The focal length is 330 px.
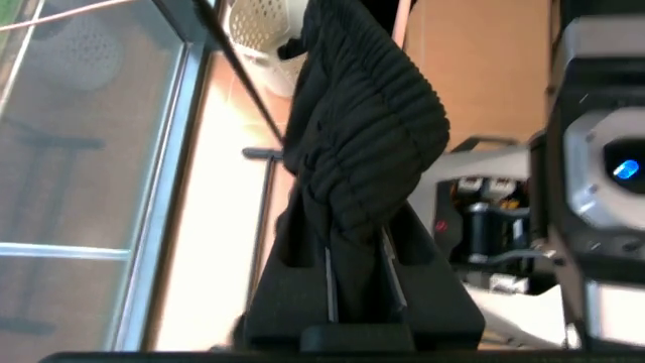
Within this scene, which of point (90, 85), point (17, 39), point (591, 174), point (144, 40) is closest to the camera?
point (591, 174)

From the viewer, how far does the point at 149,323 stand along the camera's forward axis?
117.2cm

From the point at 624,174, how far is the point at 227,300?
1153 mm

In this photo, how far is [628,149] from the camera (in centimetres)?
38.3

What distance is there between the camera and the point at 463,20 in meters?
1.343

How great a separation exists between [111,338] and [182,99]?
91.9 cm

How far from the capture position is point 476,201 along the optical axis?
3.385 ft

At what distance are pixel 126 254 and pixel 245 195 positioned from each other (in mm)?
468

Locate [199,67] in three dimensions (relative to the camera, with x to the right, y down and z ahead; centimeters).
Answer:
(-52.4, -47.4, 137.9)

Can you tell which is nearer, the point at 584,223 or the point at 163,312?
the point at 584,223

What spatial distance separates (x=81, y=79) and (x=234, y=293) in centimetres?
83.4

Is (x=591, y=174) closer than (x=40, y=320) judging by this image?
Yes

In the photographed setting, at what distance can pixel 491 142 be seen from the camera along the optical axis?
1.049 m

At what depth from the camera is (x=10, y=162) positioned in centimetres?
74.6

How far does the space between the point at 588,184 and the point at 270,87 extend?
1103mm

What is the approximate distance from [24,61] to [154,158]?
1.758 feet

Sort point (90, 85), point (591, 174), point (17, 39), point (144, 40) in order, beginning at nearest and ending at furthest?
1. point (591, 174)
2. point (17, 39)
3. point (90, 85)
4. point (144, 40)

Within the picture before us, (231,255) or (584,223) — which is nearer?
(584,223)

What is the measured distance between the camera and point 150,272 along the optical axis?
1177mm

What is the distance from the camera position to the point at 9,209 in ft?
2.462

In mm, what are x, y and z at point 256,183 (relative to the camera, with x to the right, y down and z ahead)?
(-258, 14, 1277)

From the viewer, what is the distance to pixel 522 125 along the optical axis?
1220mm

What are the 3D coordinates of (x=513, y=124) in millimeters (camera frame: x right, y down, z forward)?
(712, -205, 1224)
